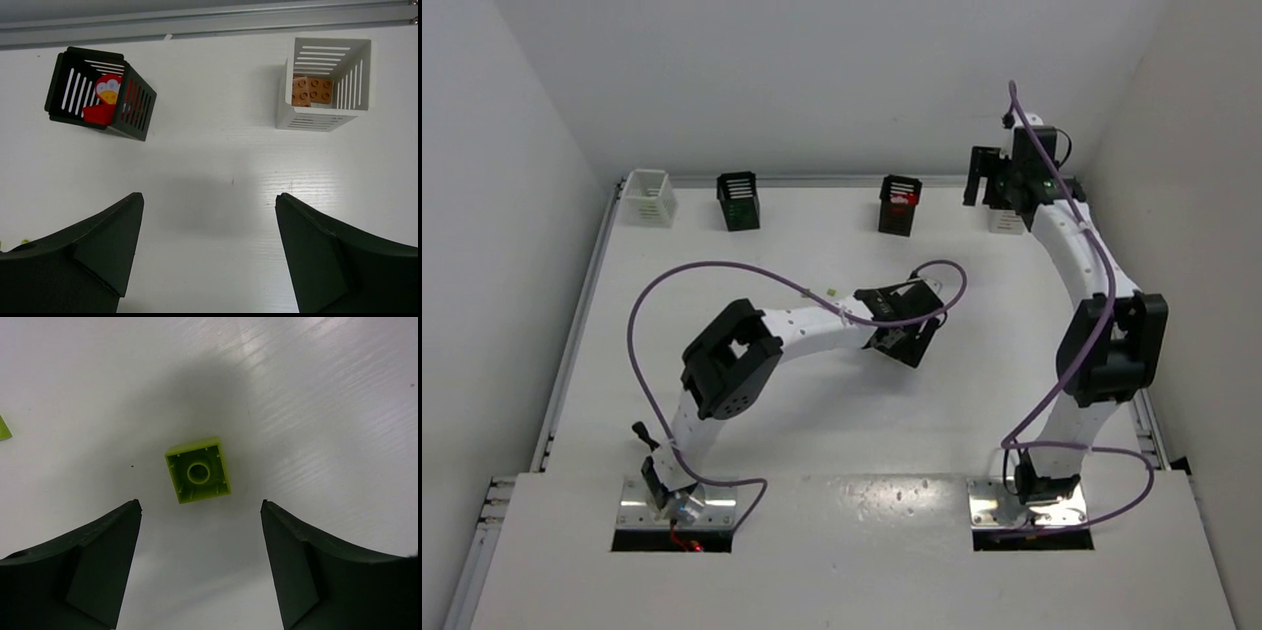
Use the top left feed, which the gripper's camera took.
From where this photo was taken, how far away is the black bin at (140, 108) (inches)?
13.2 in
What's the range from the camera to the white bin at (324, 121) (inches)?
11.3 in
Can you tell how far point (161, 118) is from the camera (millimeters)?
377 mm
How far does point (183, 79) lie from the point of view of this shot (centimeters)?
37.9 cm
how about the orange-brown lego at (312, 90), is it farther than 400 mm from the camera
No
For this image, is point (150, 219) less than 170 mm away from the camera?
No
